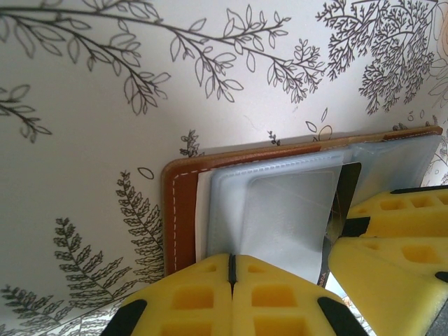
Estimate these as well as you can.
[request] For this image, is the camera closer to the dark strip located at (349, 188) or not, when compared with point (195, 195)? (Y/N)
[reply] N
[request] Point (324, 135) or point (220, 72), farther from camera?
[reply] point (324, 135)
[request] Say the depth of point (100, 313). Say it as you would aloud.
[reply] eight centimetres
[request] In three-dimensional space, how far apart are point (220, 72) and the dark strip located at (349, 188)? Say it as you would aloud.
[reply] seven centimetres
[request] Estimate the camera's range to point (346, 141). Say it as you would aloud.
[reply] eleven centimetres
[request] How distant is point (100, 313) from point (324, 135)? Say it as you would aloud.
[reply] ten centimetres
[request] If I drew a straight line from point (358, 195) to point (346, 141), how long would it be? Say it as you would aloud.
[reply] three centimetres
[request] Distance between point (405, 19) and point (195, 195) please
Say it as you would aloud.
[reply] ten centimetres
